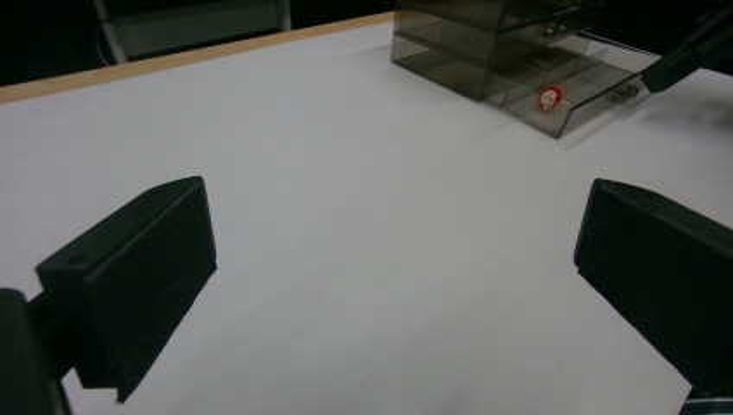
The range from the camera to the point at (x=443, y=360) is 182 mm.
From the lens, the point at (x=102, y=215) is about 246 mm away.
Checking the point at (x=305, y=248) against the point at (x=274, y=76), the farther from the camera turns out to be the point at (x=274, y=76).
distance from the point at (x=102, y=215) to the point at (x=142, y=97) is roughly 177 mm
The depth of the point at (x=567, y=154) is 328 mm.
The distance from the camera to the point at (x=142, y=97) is 371 mm.
